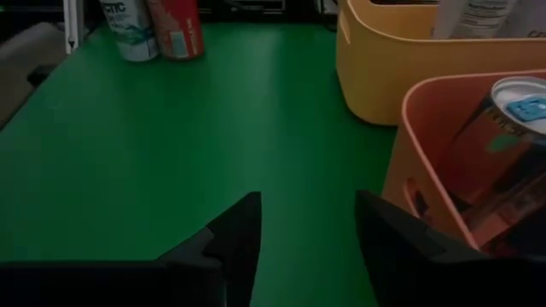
45 centimeters forward along the gripper axis — would that still leave it short of the yellow bin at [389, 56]?
A. Yes
B. No

B. No

How much more must the gripper move forward for its fingers to be level with the dark can at [491, 165]?
A. 3.8 centimeters
B. 6.1 centimeters

B. 6.1 centimeters

how far the red can at [184, 43] from gripper fingers
A. 37.0 centimeters
B. 61.0 centimeters
C. 166.2 centimeters
D. 100.7 centimeters

A. 37.0 centimeters

gripper pushed 21 centimeters where it points... still short of the white can at [125, 12]?
A. No
B. Yes

B. Yes

can u tell if the white can at [125, 12] is left or right of gripper
A. right
B. left

B. left

I'm trying to aim at the yellow bin — tell me the sideways and up/down shift.
A. 9.7 centimeters to the right and 5.1 centimeters down
B. 9.7 centimeters to the left and 5.1 centimeters up
C. 9.7 centimeters to the left and 5.1 centimeters down
D. 9.7 centimeters to the right and 5.1 centimeters up

D. 9.7 centimeters to the right and 5.1 centimeters up

